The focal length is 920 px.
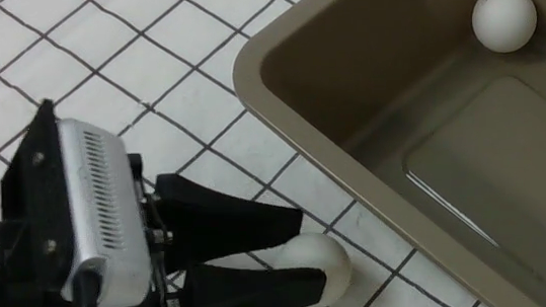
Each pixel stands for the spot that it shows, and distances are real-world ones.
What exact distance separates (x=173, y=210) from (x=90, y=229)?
2.33 inches

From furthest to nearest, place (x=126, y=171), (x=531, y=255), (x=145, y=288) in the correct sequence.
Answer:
(x=531, y=255), (x=126, y=171), (x=145, y=288)

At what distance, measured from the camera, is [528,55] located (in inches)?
22.69

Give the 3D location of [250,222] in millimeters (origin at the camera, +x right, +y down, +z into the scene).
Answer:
(-11, 33, 445)

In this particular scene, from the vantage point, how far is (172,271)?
441 millimetres

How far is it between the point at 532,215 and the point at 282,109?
0.159m

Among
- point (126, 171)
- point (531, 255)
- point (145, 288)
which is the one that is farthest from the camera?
point (531, 255)

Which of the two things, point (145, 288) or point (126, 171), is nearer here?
point (145, 288)

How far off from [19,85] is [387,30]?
0.232 metres

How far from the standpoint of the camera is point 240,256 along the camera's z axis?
48.4cm

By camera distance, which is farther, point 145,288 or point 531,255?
point 531,255

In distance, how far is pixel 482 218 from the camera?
51.2cm

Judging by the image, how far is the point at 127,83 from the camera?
601 millimetres

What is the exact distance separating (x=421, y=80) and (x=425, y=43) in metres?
0.023

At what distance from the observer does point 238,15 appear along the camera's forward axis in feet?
2.039

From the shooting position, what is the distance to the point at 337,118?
54.6cm

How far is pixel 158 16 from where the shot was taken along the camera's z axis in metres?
0.630

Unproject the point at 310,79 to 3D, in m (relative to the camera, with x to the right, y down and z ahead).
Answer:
(0.021, -0.041, 0.517)

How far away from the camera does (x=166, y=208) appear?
0.437m

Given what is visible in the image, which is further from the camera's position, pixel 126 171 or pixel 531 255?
pixel 531 255

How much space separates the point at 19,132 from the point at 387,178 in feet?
0.727

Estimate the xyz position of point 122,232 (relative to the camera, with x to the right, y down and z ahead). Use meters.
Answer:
(-0.061, 0.033, 0.392)

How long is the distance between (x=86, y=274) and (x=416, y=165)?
23.2 centimetres
